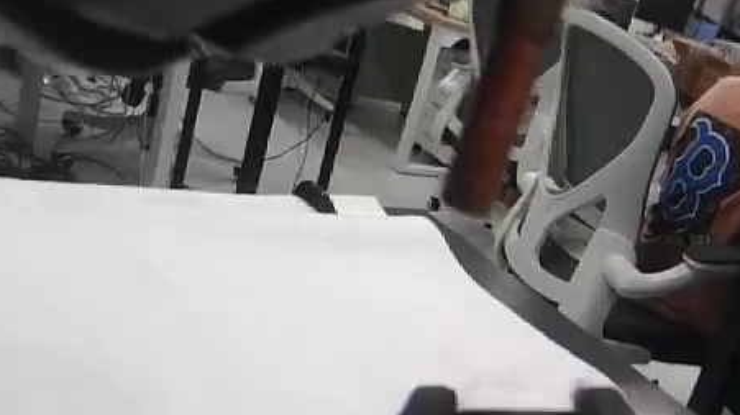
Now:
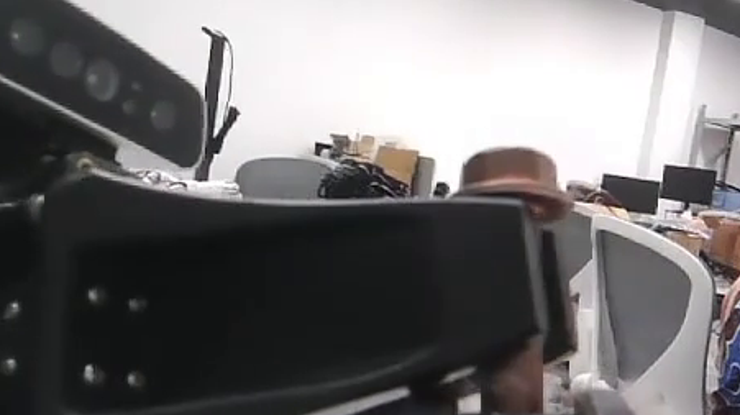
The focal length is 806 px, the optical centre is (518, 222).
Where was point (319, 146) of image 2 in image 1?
out of view
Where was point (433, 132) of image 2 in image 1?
out of view
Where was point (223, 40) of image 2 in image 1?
out of view
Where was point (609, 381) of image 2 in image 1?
[556, 180]
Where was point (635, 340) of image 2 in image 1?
[587, 144]
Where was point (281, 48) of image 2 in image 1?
out of view
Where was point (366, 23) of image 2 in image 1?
out of view
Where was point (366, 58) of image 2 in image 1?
out of view
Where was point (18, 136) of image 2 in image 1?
out of view
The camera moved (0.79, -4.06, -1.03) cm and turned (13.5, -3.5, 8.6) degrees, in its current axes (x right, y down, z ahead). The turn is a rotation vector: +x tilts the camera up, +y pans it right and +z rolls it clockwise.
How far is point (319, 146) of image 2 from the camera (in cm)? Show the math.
Match in image 1: out of view, so can't triangulate
Depth by eye: about 491.0 cm
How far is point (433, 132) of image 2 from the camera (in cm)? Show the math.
Match in image 1: out of view, so can't triangulate
Depth by eye: about 528.7 cm
